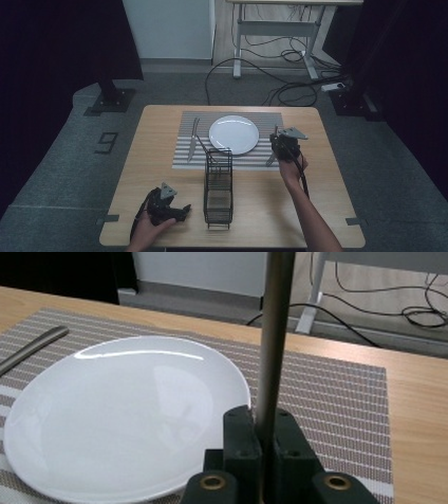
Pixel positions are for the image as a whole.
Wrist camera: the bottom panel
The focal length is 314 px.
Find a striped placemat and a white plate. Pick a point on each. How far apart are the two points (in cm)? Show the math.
Striped placemat: at (347, 395), depth: about 30.0 cm
White plate: at (125, 415), depth: about 27.5 cm
Offset across the image: about 20.5 cm
Depth offset = 30.0 - 27.5 = 2.5 cm
Straight-line distance = sqrt(offset across the image^2 + depth offset^2) = sqrt(20.5^2 + 2.5^2) = 20.7 cm
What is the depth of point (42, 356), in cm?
34.8
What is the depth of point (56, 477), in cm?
22.1
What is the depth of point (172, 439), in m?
0.26
